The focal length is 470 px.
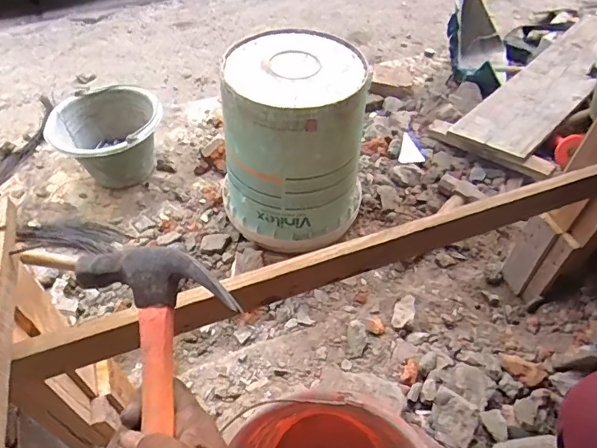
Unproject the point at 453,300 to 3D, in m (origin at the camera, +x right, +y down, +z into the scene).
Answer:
(0.312, 0.154, 0.946)

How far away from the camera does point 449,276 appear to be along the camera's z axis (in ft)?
3.35

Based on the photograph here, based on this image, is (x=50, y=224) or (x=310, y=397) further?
(x=50, y=224)

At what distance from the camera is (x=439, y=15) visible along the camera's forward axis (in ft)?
7.61

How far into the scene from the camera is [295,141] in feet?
2.71

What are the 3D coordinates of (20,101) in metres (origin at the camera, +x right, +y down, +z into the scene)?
(-1.037, -0.456, 1.748)

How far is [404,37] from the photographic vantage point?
219.8cm

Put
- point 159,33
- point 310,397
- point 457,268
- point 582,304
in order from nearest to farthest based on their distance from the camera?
point 310,397 < point 582,304 < point 457,268 < point 159,33

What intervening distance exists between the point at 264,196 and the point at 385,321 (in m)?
0.34

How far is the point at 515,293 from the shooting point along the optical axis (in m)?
1.01

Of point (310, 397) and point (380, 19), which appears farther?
point (380, 19)

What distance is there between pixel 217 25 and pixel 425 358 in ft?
6.14

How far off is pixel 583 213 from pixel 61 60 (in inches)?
79.14

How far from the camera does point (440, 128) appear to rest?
4.071ft

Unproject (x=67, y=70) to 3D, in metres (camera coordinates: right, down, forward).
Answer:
(-0.936, -0.621, 1.902)

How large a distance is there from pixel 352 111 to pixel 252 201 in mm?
284

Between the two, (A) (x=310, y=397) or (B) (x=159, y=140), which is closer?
(A) (x=310, y=397)

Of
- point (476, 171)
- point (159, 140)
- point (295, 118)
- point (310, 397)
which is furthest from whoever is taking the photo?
point (159, 140)

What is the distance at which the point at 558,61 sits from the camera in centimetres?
145.3

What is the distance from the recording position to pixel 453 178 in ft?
3.71

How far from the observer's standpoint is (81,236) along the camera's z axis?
3.484 ft

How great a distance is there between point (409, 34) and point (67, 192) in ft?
5.69

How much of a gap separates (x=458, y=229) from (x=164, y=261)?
1.210ft
